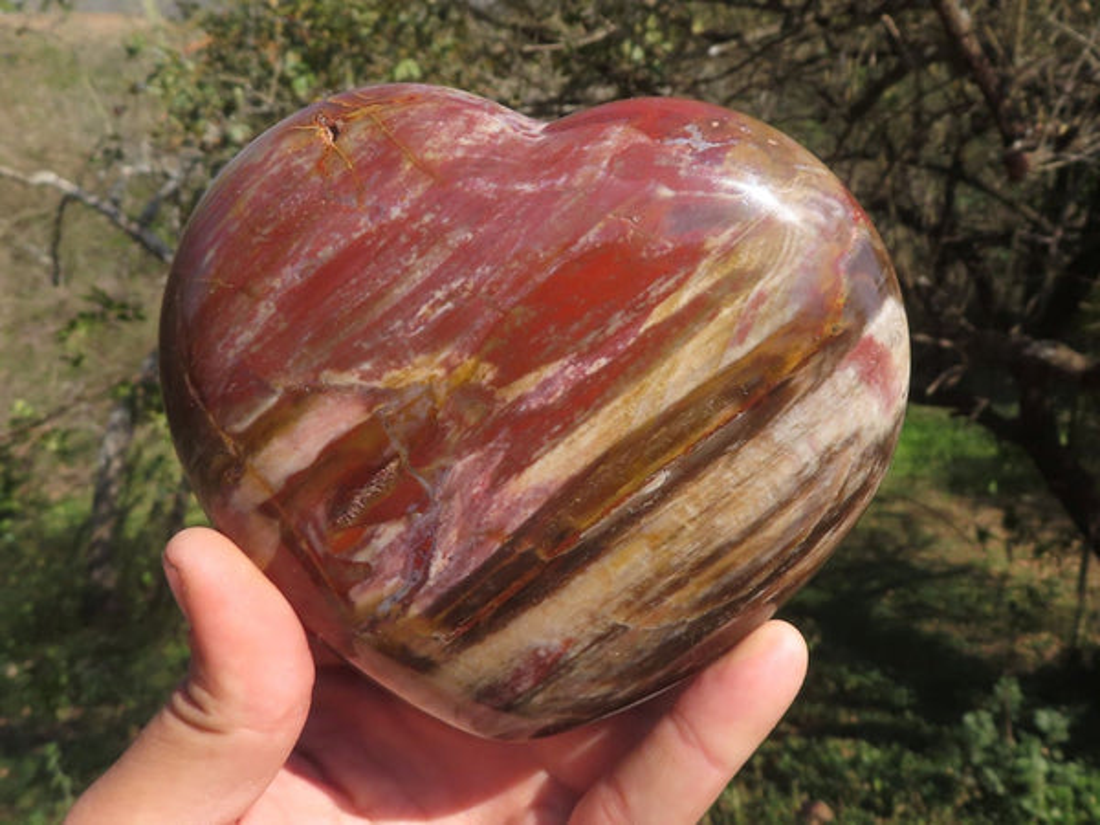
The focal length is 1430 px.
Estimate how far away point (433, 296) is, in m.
0.25
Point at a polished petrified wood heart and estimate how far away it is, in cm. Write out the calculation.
Position in the image: (530, 387)
Edges: (167, 365), (899, 409)
Size in pixels = sqrt((899 - 167)**2 + (409 - 365)**2) = 733 px
Actual size ~ 13.1 cm
Depth = focal length * actual size / size in pixels = 1430 * 13.1 / 733 = 25.6 cm
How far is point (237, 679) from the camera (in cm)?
25.3
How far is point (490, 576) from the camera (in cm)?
25.3
